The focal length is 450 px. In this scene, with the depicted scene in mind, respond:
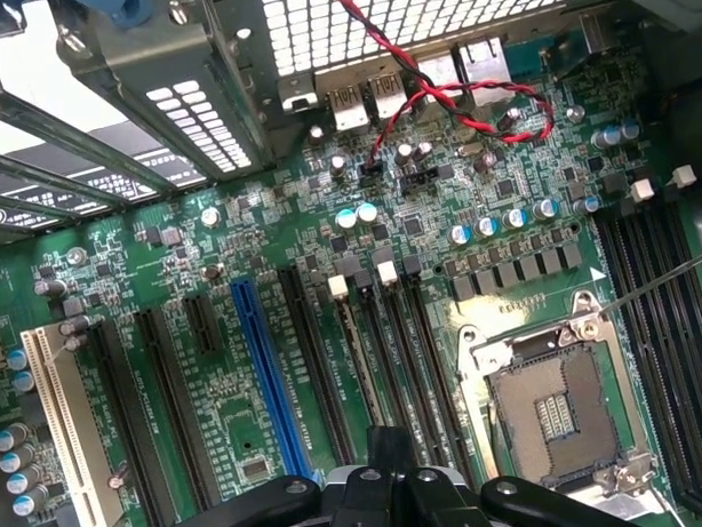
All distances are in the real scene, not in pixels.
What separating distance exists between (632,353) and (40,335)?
0.255 meters

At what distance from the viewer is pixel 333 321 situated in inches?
7.80

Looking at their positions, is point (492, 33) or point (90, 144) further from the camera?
point (492, 33)

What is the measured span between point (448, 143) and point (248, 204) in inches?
3.66

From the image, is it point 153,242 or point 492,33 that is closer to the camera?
point 492,33

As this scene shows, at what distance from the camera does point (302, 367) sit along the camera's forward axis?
0.196 metres

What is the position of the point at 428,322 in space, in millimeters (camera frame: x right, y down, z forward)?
(34, 26, 196)

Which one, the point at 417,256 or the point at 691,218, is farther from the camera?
the point at 691,218

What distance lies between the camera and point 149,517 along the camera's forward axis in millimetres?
182

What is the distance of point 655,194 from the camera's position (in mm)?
192

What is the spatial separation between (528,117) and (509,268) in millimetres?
70

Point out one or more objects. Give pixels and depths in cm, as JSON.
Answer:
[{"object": "ram", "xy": [355, 357], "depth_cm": 19.5}, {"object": "CPU socket", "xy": [557, 408], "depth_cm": 20.2}]

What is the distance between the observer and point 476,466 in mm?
199

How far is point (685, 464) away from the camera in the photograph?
203 mm

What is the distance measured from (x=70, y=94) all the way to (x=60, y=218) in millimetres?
101

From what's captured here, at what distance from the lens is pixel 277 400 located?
189 mm

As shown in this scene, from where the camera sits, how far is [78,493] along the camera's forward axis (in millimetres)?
175

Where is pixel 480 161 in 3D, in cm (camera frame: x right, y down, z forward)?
(5.6, -4.4, 19.4)
